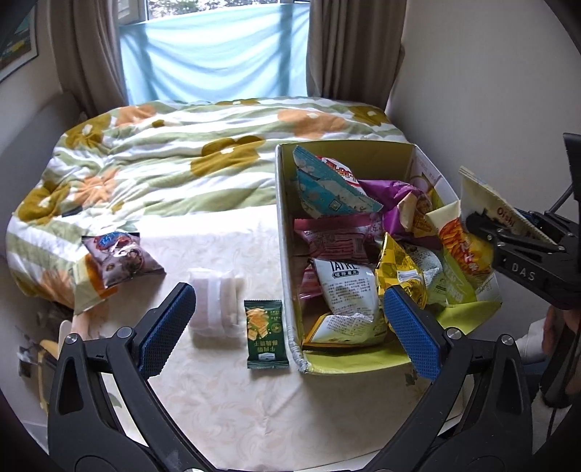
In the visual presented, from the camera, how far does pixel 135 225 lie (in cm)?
38.8

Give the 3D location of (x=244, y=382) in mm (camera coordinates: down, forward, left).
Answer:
(210, 233, 59)

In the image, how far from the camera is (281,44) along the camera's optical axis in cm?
102.7

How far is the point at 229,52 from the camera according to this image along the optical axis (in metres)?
1.021

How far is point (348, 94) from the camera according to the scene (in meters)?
1.178

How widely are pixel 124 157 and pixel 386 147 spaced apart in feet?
3.411

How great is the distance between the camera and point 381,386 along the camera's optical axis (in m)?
0.224

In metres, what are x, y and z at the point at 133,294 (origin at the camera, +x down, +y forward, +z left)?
(0.122, 0.294, 0.263)

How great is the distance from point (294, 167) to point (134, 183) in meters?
0.716

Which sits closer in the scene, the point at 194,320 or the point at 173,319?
the point at 173,319

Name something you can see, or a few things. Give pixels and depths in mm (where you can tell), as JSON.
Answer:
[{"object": "white wrapped pack", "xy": [214, 305], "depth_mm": 268}, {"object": "wall", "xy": [490, 90]}, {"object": "small green packet", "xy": [264, 328], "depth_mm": 273}, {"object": "floral quilt", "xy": [182, 156], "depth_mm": 809}, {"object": "purple bag", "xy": [120, 257], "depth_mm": 255}, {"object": "cardboard box", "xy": [287, 232]}]

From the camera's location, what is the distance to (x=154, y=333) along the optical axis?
6.9cm

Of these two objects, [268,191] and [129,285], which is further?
[268,191]

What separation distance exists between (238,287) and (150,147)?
847 millimetres

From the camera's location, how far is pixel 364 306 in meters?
0.224

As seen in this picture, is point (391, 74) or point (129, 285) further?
point (391, 74)

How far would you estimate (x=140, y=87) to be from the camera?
1032mm

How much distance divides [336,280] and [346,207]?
8.8cm
